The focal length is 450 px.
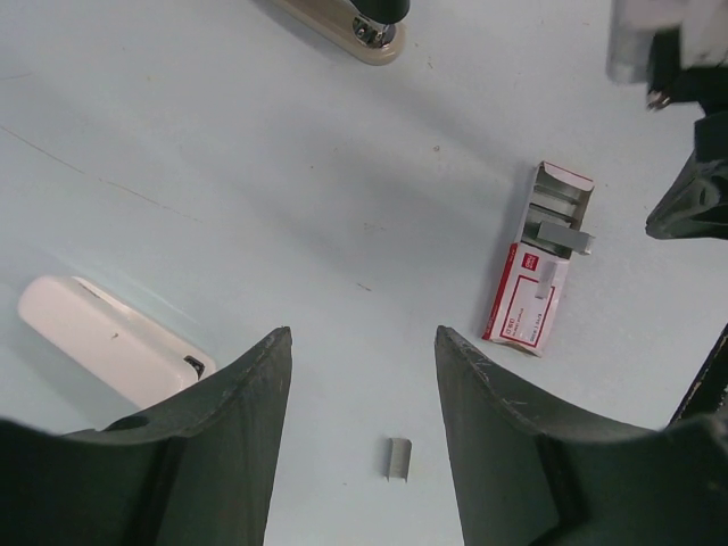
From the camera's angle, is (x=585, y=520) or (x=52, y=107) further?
(x=52, y=107)

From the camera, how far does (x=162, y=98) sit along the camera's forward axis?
10.83 inches

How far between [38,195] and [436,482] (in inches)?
12.08

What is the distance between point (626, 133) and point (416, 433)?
0.255 meters

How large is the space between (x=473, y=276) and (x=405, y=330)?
5.8cm

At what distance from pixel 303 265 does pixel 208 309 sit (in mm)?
65

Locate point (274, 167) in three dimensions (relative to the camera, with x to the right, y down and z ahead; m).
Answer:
(-0.059, -0.069, 0.282)

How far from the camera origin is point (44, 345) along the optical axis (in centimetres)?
26.4

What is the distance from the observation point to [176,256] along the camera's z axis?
0.274m

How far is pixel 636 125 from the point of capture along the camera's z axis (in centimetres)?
31.3

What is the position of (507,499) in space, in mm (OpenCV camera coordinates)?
(24, 39, 77)

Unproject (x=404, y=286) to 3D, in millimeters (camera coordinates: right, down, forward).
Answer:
(24, 6, 291)

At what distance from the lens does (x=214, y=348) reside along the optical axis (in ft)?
0.904

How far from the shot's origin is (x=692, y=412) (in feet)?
1.031

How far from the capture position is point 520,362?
298 millimetres

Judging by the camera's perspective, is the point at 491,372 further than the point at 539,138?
No

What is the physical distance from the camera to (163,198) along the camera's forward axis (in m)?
0.274

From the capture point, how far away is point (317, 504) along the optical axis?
0.281 metres

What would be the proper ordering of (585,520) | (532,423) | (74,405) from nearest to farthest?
(585,520) → (532,423) → (74,405)

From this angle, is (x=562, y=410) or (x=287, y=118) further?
(x=287, y=118)

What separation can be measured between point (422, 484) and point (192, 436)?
0.255m

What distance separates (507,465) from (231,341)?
0.750 ft

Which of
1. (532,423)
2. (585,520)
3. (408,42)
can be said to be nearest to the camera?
(585,520)
